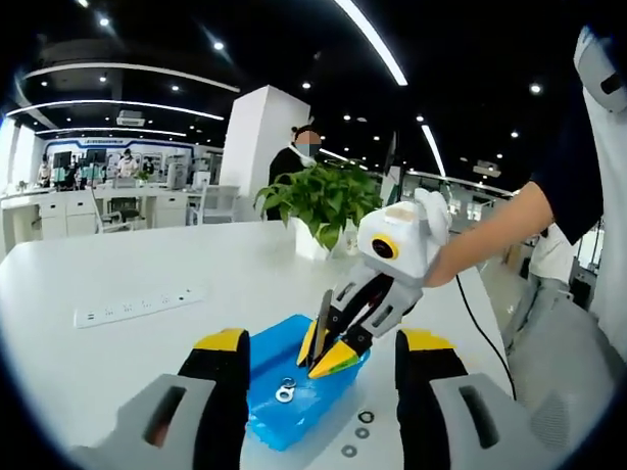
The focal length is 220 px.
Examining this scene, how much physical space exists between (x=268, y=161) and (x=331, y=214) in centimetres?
292.0

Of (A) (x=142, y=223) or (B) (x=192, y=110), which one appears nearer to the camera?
(A) (x=142, y=223)

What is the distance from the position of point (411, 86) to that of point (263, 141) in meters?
2.439

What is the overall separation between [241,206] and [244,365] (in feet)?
10.613

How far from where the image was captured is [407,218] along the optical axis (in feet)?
0.553

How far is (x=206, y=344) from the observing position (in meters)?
0.079

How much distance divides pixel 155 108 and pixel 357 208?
18.308 feet

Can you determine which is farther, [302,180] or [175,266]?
[302,180]

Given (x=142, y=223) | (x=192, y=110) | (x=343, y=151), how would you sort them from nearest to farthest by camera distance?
(x=142, y=223) < (x=192, y=110) < (x=343, y=151)

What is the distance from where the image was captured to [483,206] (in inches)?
165.32

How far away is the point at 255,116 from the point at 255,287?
10.744ft

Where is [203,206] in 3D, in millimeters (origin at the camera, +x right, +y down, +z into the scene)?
(-1233, -313, 2186)

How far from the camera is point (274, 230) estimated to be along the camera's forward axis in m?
1.057

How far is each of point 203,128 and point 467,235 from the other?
245.44 inches

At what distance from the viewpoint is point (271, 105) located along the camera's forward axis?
9.669 feet

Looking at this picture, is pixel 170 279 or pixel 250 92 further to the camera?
pixel 250 92

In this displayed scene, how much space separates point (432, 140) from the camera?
385.1 centimetres

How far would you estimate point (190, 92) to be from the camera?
304.5cm

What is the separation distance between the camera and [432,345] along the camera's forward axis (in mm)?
79

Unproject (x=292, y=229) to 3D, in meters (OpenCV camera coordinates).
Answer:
(-0.111, -0.030, 1.142)

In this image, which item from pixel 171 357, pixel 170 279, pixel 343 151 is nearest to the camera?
pixel 171 357

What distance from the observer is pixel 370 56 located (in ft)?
6.602

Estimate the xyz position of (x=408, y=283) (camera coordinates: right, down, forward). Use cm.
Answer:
(9.0, 4.6, 18.6)
